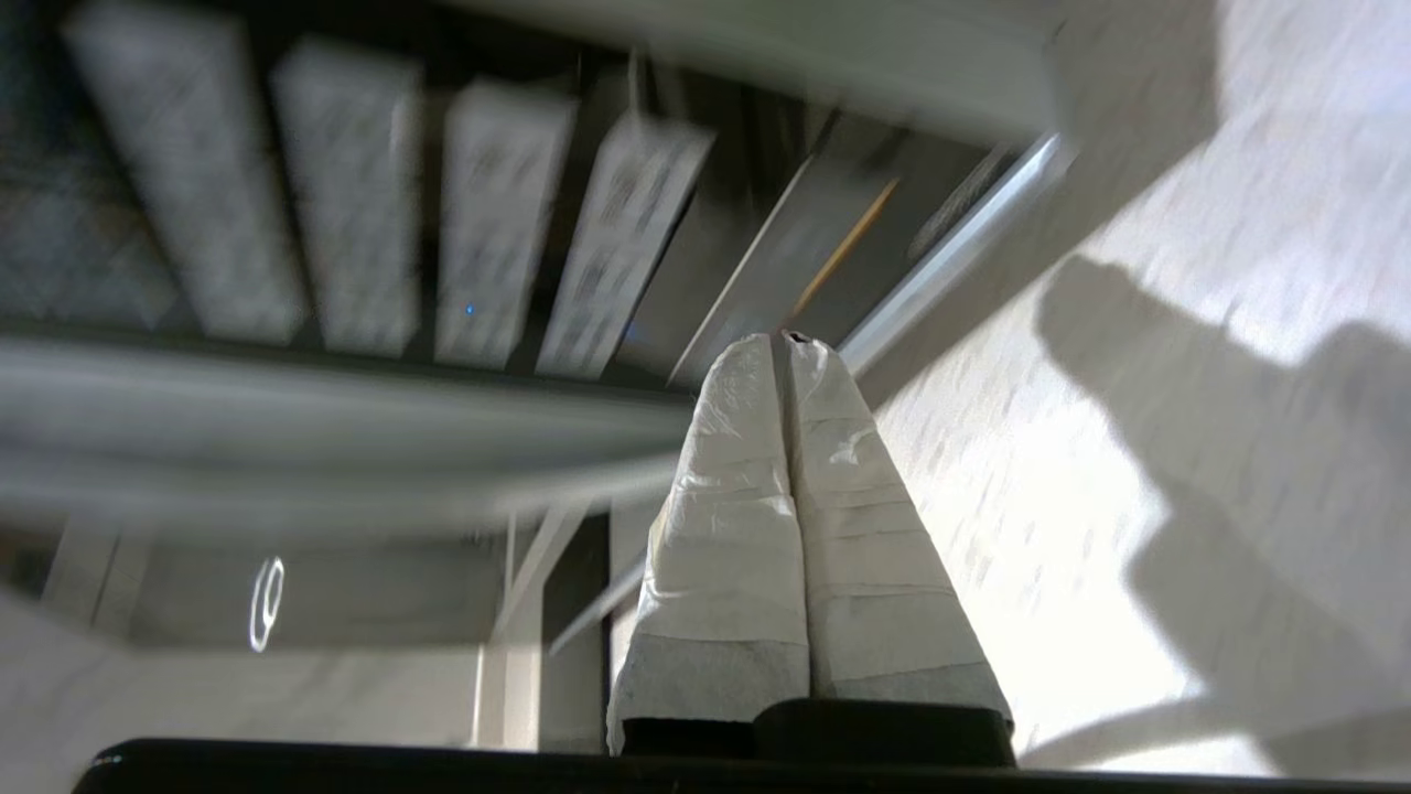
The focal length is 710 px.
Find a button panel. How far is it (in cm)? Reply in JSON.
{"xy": [495, 221], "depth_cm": 11.4}
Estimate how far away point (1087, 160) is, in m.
0.142
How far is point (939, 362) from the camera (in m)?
0.179
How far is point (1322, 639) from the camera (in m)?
0.096
